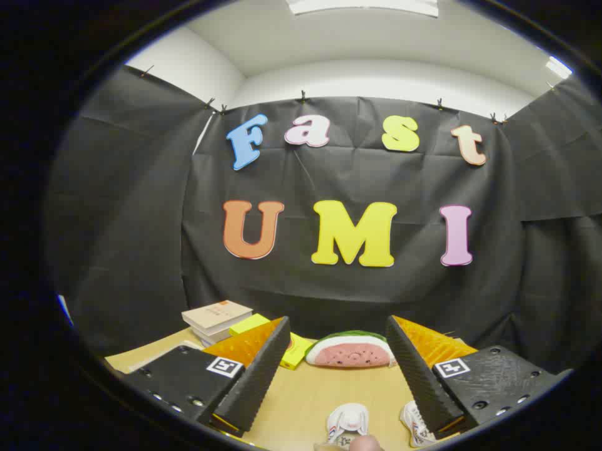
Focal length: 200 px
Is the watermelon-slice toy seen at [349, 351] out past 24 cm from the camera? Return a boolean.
True

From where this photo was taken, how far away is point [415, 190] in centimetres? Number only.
77.1

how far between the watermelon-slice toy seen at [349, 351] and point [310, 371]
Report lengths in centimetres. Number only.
16.2

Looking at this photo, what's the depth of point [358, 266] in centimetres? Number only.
79.7

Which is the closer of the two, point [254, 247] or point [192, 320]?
point [192, 320]

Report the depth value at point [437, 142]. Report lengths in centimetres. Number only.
76.1

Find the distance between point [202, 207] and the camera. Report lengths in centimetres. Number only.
100.8

